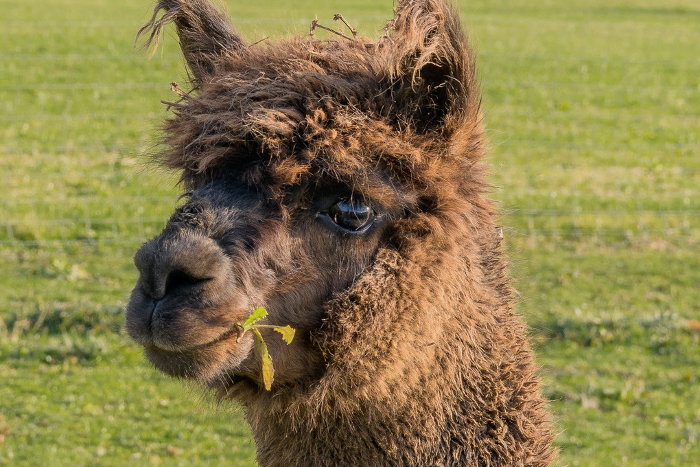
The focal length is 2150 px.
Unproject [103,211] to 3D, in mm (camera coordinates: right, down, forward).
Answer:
(-2941, -267, 25698)

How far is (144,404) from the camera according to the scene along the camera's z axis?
53.4 feet

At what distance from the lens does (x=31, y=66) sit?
141 feet

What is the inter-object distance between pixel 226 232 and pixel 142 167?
1.39 meters

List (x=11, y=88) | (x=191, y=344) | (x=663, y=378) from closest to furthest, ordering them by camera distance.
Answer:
1. (x=191, y=344)
2. (x=663, y=378)
3. (x=11, y=88)

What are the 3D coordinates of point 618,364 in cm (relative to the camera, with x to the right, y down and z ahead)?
(224, 109, 1795)

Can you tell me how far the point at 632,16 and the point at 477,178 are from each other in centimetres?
6497

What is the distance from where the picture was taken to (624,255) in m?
24.6

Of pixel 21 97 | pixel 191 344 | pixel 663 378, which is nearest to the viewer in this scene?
pixel 191 344

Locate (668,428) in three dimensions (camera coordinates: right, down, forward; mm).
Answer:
(2310, 1410, 15618)

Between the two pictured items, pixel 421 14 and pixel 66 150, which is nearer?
pixel 421 14

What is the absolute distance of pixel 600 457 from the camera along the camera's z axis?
1464 cm

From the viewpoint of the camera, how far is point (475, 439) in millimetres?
5727

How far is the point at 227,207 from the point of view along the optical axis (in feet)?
17.5

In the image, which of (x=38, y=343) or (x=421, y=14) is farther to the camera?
(x=38, y=343)

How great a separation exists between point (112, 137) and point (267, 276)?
28396mm

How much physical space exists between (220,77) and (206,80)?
11.1 inches

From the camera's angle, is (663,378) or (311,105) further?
(663,378)

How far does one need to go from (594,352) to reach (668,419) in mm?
2431

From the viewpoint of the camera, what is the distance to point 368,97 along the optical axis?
551 cm

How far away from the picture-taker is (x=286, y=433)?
576cm

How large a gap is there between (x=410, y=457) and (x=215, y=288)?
0.88 meters

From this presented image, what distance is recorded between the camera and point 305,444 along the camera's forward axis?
574cm
